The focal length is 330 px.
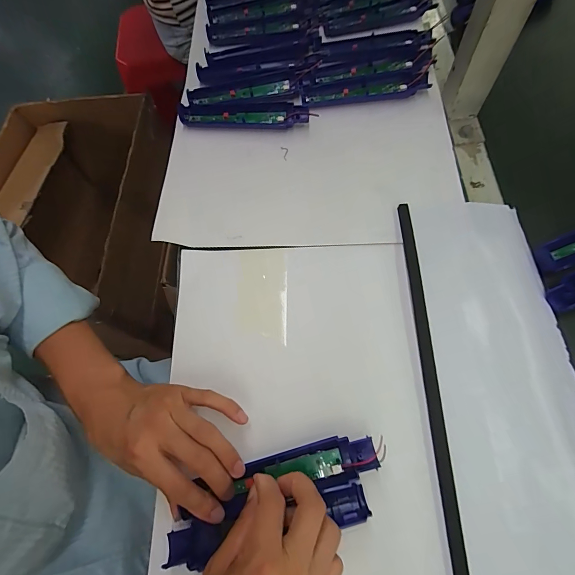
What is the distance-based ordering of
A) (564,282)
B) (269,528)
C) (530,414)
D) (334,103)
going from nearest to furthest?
(269,528) < (530,414) < (564,282) < (334,103)

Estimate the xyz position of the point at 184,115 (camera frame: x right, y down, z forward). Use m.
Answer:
(-0.142, -0.238, 0.461)

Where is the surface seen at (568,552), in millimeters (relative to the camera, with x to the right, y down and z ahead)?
(228, 215, 270)

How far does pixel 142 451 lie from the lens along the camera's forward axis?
0.856ft

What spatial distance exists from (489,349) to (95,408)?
383 millimetres

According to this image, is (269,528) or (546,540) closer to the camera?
(269,528)

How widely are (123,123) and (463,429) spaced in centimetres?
105.4

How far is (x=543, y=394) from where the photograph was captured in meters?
0.311

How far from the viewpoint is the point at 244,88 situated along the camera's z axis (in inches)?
18.57

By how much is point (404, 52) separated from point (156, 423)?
1.884 feet

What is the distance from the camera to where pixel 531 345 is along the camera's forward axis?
331 millimetres

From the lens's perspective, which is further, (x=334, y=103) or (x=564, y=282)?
(x=334, y=103)

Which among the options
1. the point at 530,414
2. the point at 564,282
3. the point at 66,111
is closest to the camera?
the point at 530,414

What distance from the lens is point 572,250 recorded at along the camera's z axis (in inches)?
14.53

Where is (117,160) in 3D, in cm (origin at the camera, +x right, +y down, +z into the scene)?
(-52.8, -39.4, 103.1)

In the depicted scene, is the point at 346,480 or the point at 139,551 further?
the point at 139,551

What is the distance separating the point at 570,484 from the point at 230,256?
15.16 inches

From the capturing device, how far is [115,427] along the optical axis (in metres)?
0.293

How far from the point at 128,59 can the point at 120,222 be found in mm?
600

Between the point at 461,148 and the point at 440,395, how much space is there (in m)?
0.317

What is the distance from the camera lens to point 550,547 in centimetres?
27.2

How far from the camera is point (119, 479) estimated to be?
0.355 meters

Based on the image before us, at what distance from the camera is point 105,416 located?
29.7 centimetres
